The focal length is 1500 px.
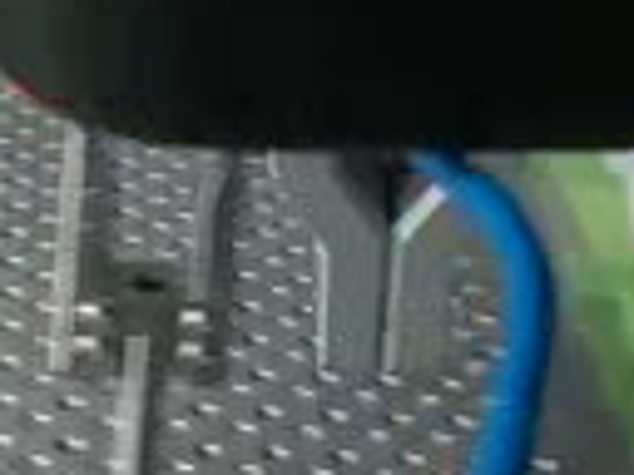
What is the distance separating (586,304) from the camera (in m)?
0.542

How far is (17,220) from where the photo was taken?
21.06 inches

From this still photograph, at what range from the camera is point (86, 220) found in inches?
10.33

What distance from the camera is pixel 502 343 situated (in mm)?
504

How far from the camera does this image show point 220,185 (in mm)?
258

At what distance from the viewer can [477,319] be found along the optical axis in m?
0.521

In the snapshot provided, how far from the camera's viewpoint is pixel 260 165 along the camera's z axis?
1.962 feet

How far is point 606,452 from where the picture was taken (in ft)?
1.518

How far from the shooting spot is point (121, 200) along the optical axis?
0.557m
